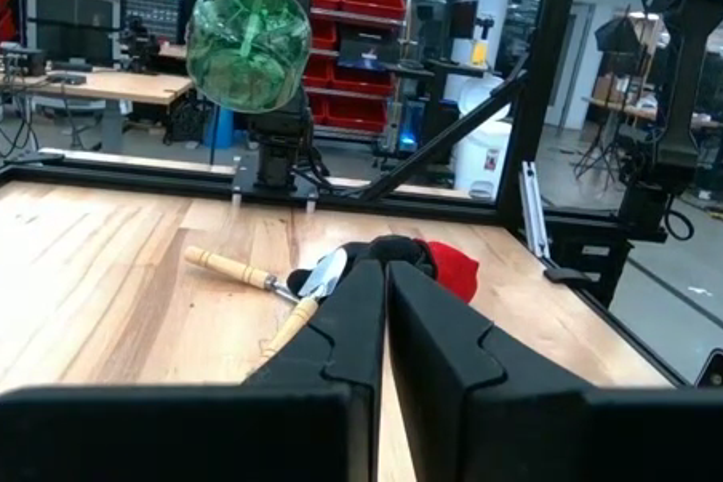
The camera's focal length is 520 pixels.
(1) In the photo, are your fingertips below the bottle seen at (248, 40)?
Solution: Yes.
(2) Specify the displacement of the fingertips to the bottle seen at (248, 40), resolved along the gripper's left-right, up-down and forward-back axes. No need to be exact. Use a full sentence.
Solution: Expressed in the hand's own frame, the displacement to the bottle seen at (248, 40) is 7 cm to the left, 4 cm up and 26 cm forward.
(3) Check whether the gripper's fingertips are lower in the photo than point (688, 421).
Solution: No.
